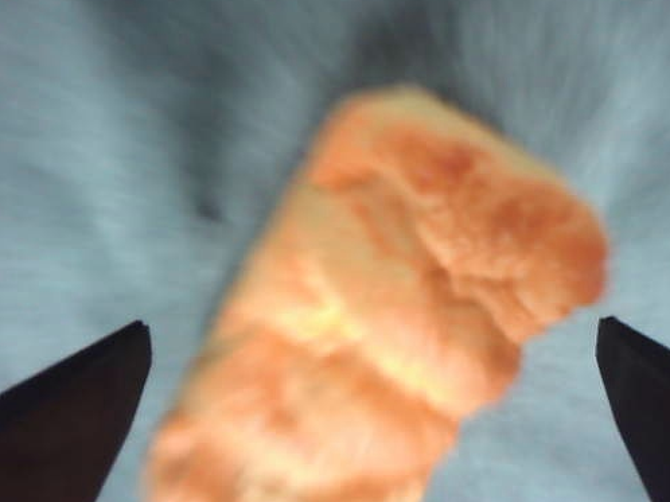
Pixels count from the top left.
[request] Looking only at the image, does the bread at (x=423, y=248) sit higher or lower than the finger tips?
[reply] In the image, the bread at (x=423, y=248) appears higher than the finger tips.
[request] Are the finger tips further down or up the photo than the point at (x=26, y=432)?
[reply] In the photo, the finger tips appear further up.
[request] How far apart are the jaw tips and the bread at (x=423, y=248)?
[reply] About 2.5 centimeters from the bread at (x=423, y=248).
